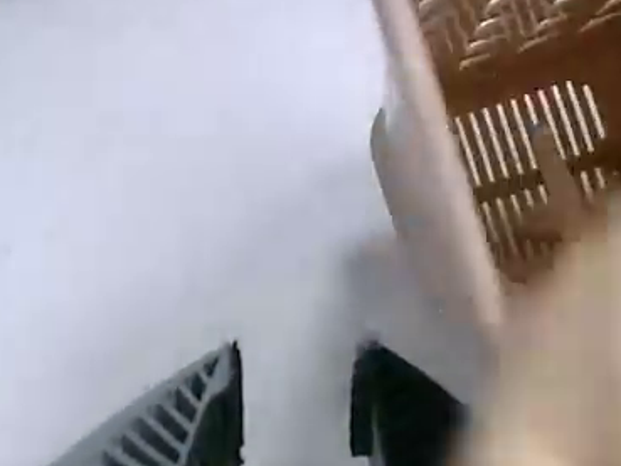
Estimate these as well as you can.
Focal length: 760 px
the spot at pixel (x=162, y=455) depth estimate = 4.0 in
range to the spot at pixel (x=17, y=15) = 13.8 in
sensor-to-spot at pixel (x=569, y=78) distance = 9.1 in
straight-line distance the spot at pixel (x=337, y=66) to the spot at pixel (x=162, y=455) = 8.3 in
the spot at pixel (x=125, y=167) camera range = 11.0 in
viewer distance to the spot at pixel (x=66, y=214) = 10.7 in
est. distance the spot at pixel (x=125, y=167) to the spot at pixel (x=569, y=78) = 6.1 in
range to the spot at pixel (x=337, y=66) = 11.3 in
